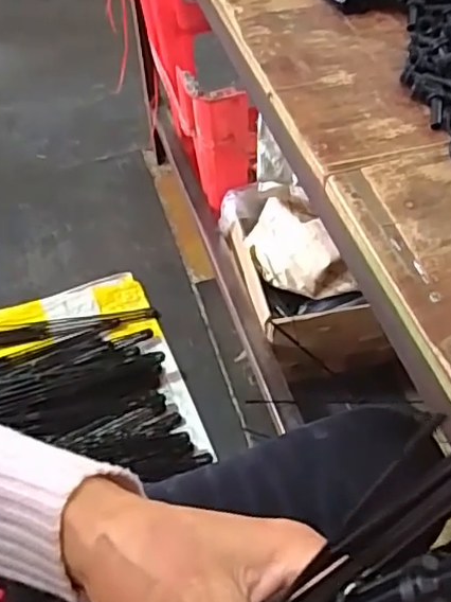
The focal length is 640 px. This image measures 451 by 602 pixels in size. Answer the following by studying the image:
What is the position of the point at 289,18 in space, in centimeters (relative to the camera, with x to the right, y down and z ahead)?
(6.5, -28.8, 61.7)

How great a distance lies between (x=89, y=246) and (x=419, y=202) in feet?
3.32

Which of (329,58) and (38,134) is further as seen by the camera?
(38,134)

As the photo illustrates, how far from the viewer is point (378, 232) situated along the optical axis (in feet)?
1.49

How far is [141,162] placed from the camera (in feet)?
4.95

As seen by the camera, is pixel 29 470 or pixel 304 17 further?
pixel 304 17

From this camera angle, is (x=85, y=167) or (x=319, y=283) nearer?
(x=319, y=283)

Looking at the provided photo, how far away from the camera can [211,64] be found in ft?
5.75

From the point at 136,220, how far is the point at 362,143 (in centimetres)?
93.7

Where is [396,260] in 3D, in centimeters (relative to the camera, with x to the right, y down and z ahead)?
(12.0, -3.0, 43.5)

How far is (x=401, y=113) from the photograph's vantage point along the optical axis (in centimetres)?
53.2

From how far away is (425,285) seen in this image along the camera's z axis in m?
0.42

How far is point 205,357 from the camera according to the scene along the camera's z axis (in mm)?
1223

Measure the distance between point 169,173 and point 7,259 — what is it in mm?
398

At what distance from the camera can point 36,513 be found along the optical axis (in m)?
0.28

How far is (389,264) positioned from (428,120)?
0.17 meters

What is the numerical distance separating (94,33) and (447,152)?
5.182 feet

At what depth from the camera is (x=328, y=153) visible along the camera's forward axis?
50.2 centimetres

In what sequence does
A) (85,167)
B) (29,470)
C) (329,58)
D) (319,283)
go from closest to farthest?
1. (29,470)
2. (329,58)
3. (319,283)
4. (85,167)

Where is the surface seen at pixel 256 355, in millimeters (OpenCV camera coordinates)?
(54, 84, 1048)

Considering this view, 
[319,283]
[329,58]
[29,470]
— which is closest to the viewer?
[29,470]

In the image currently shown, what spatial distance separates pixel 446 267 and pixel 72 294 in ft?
3.23

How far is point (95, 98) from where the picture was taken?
1660mm
